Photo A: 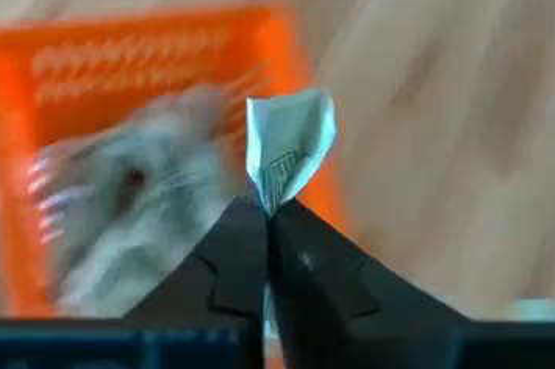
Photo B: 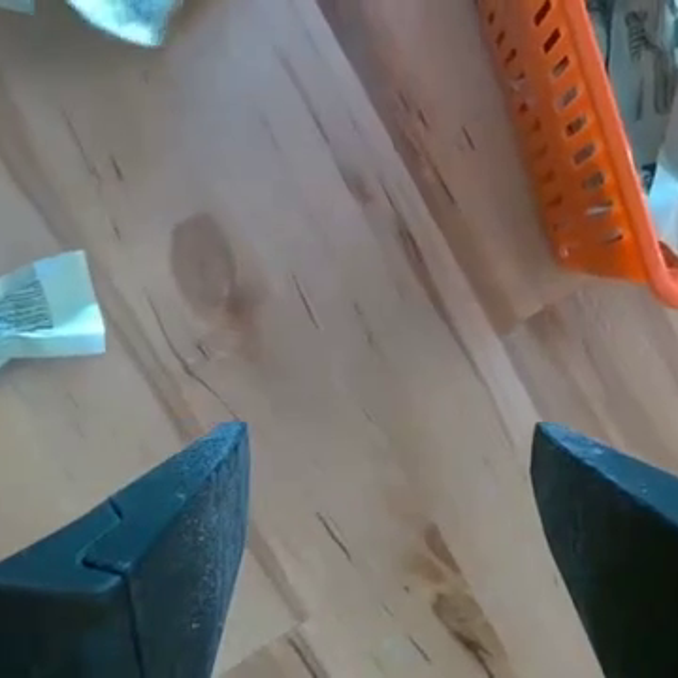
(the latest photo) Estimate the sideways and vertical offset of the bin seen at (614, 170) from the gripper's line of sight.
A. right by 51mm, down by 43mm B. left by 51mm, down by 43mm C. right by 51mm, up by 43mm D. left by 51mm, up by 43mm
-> C.
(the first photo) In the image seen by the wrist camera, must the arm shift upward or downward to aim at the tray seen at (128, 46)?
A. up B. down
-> A.
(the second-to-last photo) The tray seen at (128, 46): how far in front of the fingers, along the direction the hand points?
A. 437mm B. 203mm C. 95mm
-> C.
